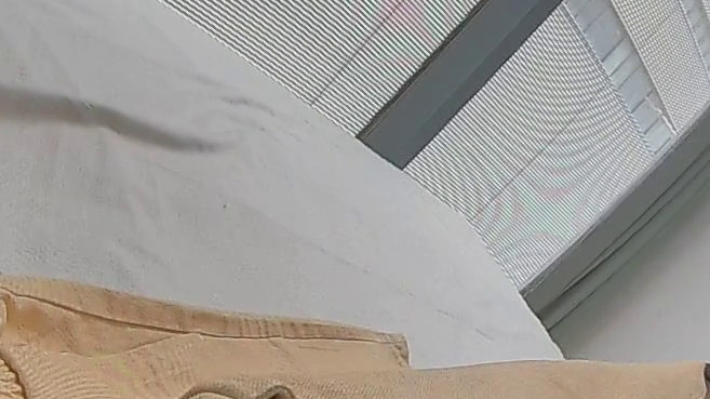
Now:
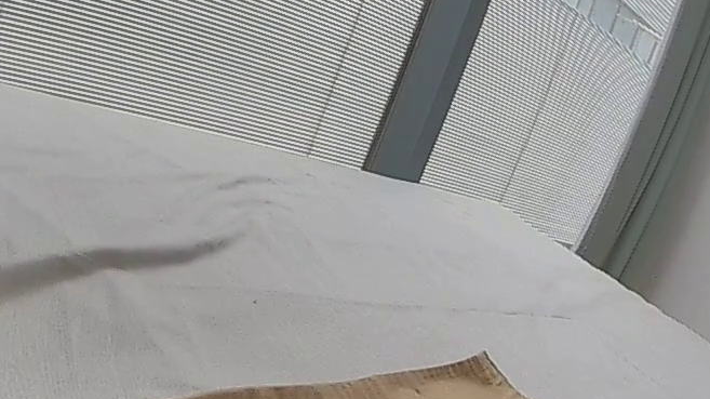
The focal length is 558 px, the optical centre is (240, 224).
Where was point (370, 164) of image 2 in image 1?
[364, 136]
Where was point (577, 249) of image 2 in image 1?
[522, 288]
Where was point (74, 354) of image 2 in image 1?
[54, 186]
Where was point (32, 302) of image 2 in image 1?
[30, 129]
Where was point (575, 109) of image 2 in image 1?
[569, 163]
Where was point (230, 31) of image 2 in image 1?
out of view
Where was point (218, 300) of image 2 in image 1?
[193, 192]
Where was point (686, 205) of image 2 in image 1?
[633, 291]
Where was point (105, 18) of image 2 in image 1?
out of view
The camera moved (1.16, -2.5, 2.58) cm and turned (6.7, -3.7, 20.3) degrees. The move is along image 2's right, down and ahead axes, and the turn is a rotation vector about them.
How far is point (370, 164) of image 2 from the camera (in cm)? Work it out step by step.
In image 1: (364, 136)
Lens distortion: small
Corrected for the turn = (364, 136) rotated by (-6.7, 3.7, -20.3) degrees = (372, 156)
Parallax in y = 156 - 164 = -8 px, too small to triangulate
Depth by eye ≈ 146.5 cm
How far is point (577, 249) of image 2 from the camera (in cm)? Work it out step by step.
In image 1: (522, 288)
Lens distortion: too large to triangulate
Depth by eye ≈ 185.1 cm
